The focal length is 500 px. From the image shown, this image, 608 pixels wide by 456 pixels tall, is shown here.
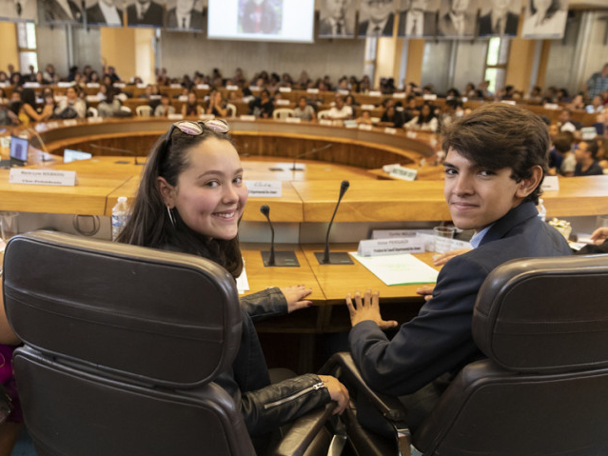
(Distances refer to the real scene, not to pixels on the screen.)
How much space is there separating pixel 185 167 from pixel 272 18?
11284mm

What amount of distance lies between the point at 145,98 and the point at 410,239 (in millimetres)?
8884

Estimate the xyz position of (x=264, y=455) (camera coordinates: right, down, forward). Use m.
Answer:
(-0.10, 0.55, 1.21)

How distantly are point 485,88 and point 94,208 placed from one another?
11263 mm

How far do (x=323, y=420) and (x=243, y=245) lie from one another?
3.85ft

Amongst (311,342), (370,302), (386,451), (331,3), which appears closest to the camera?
(386,451)

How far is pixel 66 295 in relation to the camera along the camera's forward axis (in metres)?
0.80

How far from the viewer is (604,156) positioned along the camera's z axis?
5.27 metres

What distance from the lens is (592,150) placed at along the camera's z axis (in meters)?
4.56

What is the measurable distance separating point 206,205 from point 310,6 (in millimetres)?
11495

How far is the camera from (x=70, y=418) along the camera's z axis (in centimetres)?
92

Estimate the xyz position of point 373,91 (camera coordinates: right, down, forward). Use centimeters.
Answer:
(171, -337, 1261)

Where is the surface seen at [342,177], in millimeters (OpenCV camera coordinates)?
(514, -689, 6931)

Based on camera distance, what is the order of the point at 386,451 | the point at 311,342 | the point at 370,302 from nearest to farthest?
the point at 386,451 → the point at 370,302 → the point at 311,342

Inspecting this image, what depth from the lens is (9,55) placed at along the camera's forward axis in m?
13.8

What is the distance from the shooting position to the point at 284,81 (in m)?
13.3

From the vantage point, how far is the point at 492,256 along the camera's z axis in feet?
3.67

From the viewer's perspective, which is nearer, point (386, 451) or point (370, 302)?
point (386, 451)

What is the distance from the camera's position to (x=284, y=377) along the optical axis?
1.58m

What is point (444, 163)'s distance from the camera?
132 centimetres

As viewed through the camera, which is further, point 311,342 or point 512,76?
point 512,76

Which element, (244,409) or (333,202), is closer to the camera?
(244,409)

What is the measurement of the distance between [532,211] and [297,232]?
1.18m
